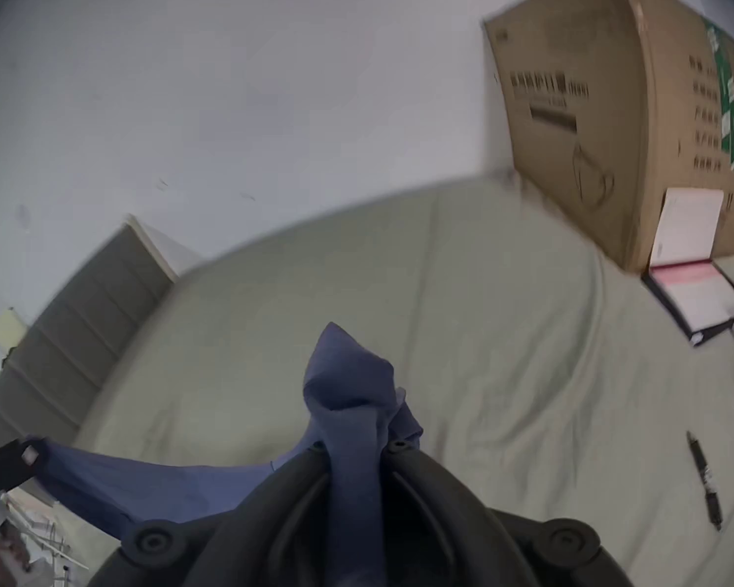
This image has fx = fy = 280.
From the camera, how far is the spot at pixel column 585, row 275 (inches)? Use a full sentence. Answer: The depth of the spot at pixel column 585, row 275 is 15.1 inches.
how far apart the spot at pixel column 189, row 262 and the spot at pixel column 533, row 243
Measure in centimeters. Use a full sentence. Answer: A straight line from the spot at pixel column 189, row 262 to the spot at pixel column 533, row 243 would be 133.4 centimeters long.
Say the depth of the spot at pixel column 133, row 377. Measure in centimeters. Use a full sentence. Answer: The spot at pixel column 133, row 377 appears at a camera distance of 61.3 centimeters.
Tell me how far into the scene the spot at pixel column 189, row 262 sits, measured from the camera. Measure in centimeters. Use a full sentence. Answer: Along the camera's viewing axis, the spot at pixel column 189, row 262 is 114.2 centimeters out.
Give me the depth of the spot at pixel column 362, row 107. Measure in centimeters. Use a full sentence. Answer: The spot at pixel column 362, row 107 appears at a camera distance of 75.3 centimeters.
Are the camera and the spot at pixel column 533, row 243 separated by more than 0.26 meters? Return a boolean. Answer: True
